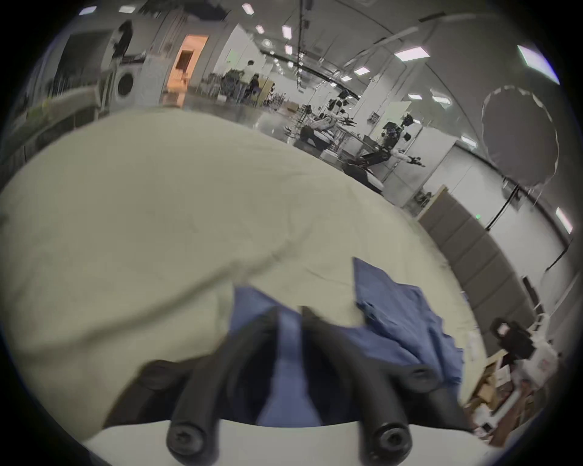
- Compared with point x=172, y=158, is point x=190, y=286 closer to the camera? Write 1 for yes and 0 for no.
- 1
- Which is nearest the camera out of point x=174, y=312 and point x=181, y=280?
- Point x=174, y=312, it seems.
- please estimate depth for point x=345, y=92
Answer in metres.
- I'd say 2.909 m.
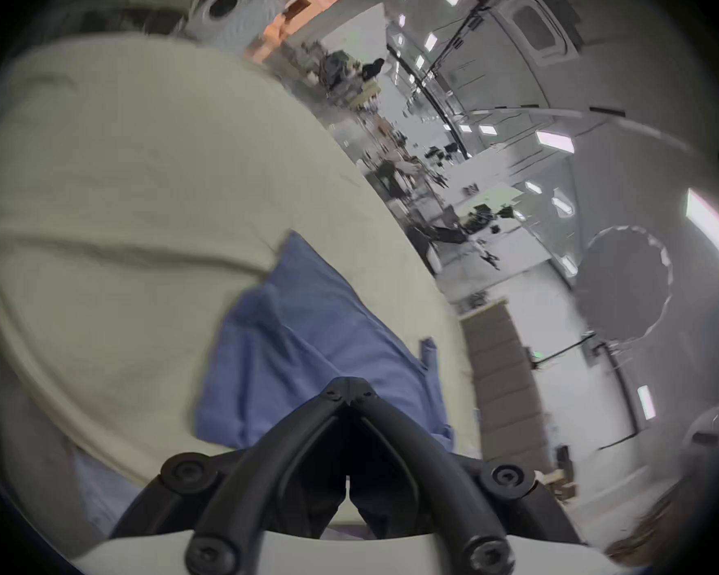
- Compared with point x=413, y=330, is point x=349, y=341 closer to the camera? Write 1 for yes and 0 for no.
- 1
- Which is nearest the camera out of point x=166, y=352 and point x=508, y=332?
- Point x=166, y=352, it seems.
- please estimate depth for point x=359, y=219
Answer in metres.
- I'd say 0.699 m.
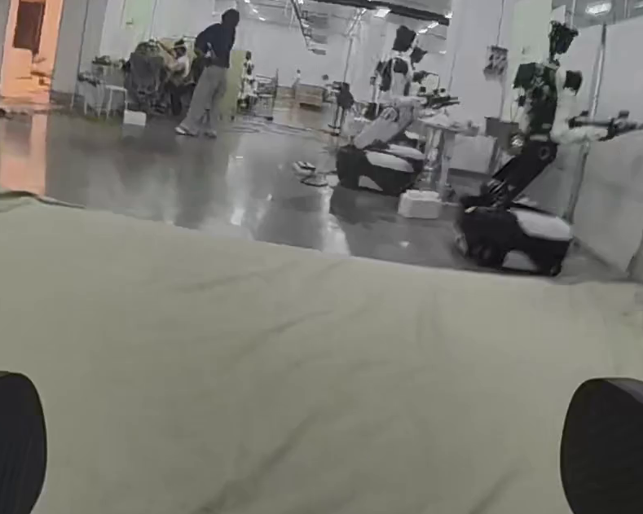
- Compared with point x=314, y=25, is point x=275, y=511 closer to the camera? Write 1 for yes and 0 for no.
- 1
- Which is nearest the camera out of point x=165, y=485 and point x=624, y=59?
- Point x=165, y=485, it seems.
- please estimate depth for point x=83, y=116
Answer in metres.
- I'd say 5.814 m.
